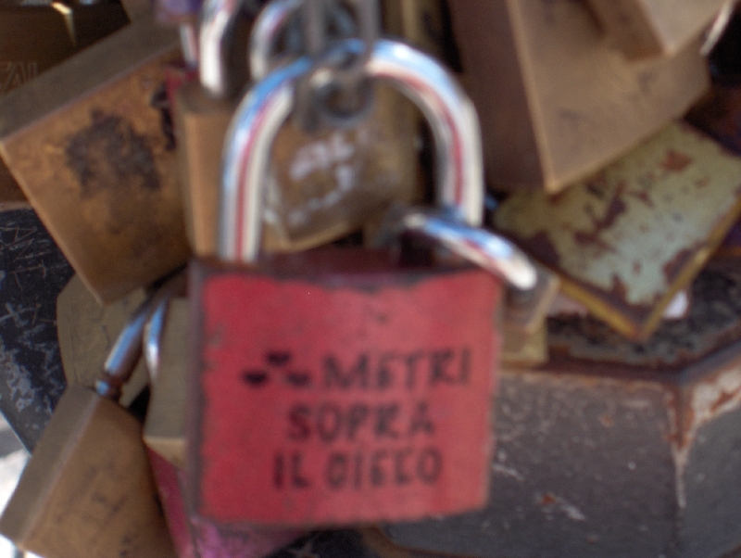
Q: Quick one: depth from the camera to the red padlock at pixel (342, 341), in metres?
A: Looks like 0.139 m.
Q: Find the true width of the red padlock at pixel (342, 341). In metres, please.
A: My estimate is 0.040 m.
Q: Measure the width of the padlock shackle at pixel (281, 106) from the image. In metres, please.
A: Best guess: 0.034 m.
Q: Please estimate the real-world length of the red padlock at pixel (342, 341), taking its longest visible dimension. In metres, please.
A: 0.065 m end to end.
